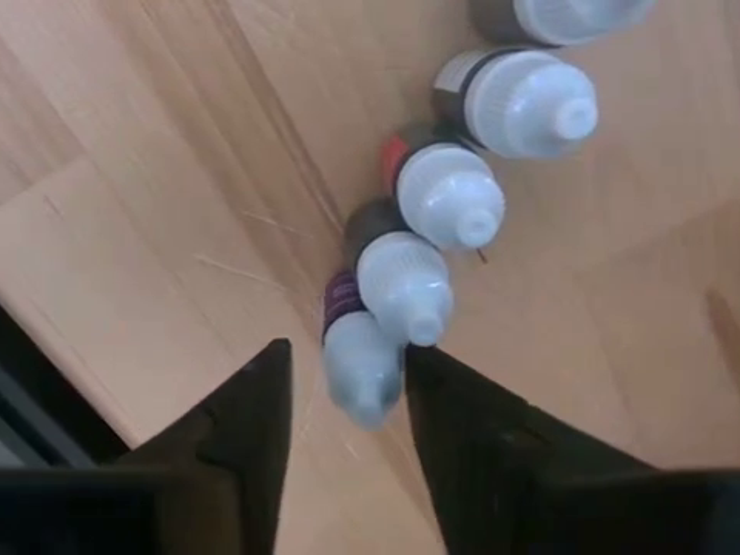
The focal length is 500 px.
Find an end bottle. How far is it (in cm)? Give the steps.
Location: (361, 358)
Opposite edges: (322, 349), (401, 349)
Apparent size = 401 - 322 = 79 px
Physical size ≈ 1.6 cm
Distance from the camera = focal length × physical size / apparent size = 500 × 1.6 / 79 = 10.1 cm
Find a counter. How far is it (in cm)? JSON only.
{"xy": [96, 170], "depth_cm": 11.9}
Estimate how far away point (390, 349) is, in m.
0.098
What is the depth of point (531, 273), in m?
0.132
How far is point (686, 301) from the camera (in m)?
0.136
